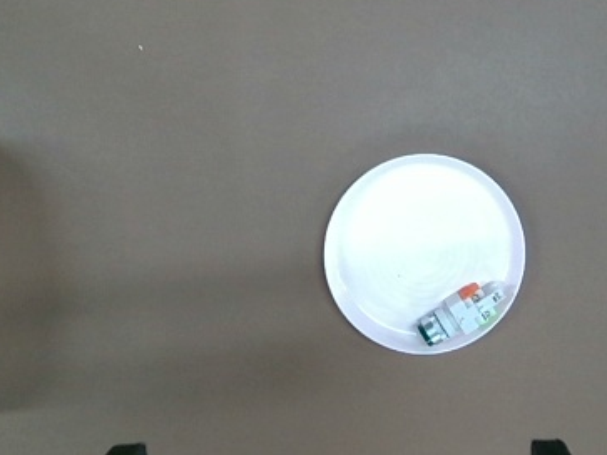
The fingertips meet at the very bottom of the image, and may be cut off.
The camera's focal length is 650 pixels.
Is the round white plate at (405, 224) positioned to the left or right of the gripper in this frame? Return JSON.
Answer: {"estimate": "right"}
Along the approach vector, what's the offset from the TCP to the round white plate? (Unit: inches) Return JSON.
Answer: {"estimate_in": 17.6}
